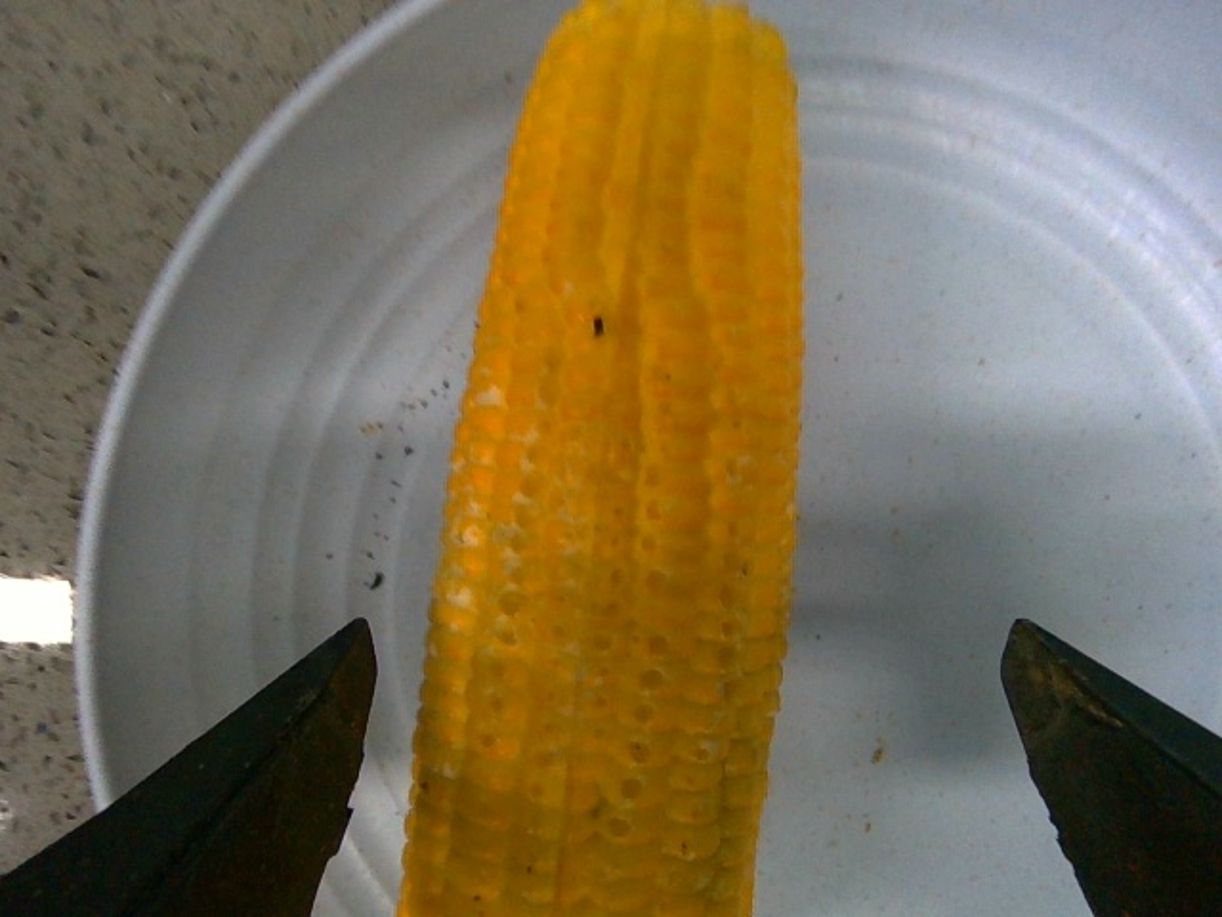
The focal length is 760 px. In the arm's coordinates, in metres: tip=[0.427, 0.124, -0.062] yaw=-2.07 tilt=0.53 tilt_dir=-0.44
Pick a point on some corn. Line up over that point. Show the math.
Corn: pixel (608, 616)
Going straight down, the gripper lands at: (671, 638)
Offset right in the image ~ -0.009 m
Offset up in the image ~ 0.006 m
Image right, in the arm's axes = (cos(yaw), sin(yaw)) = (cos(-2.07), sin(-2.07)) = (-0.479, -0.878)
Image up, in the arm's axes = (-sin(yaw), cos(yaw)) = (0.878, -0.479)
Move = offset right * image right + offset up * image up = -0.009 * (-0.479, -0.878) + 0.006 * (0.878, -0.479) = (0.010, 0.005) m
Target = tip + move = (0.427, 0.124) + (0.010, 0.005) = (0.437, 0.129) m
Length of the move = sqrt(0.010**2 + 0.005**2) = 0.011 m
Lined up before moving (within 0.02 m)? 0.011 < 0.02, so yes
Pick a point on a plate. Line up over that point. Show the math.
Plate: pixel (1012, 453)
Going straight down, the gripper lands at: (671, 638)
Offset right in the image ~ 0.060 m
Offset up in the image ~ 0.026 m
Image right, in the arm's axes = (cos(yaw), sin(yaw)) = (cos(-2.07), sin(-2.07)) = (-0.479, -0.878)
Image up, in the arm's axes = (-sin(yaw), cos(yaw)) = (0.878, -0.479)
Move = offset right * image right + offset up * image up = 0.060 * (-0.479, -0.878) + 0.026 * (0.878, -0.479) = (-0.006, -0.065) m
Target = tip + move = (0.427, 0.124) + (-0.006, -0.065) = (0.421, 0.059) m
Length of the move = sqrt((-0.006)**2 + (-0.065)**2) = 0.065 m
Lined up before moving (within 0.02 m)? 0.065 >= 0.02, so no
